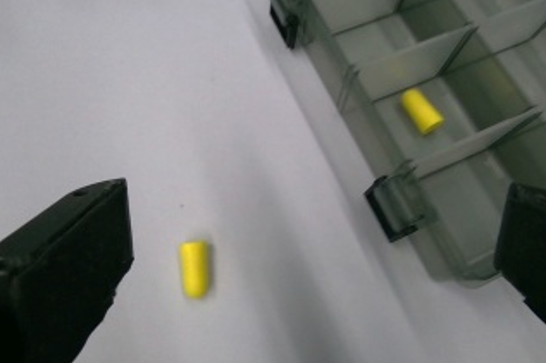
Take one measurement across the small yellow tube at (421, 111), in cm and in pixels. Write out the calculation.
Physical size ≈ 2.5 cm
Edge pixels: (406, 91), (435, 129)
Apparent size = √((435 - 406)² + (129 - 91)²) = 48 px
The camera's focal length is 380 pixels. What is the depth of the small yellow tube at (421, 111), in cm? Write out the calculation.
Depth = focal length · physical size / apparent size = 380 · 2.5 / 48 = 19.8 cm
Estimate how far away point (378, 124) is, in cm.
15.9
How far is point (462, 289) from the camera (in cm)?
17.3
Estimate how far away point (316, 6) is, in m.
0.175
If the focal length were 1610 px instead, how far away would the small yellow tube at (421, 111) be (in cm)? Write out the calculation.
Depth = focal length · physical size / apparent size = 1610 · 2.5 / 48 = 83.9 cm
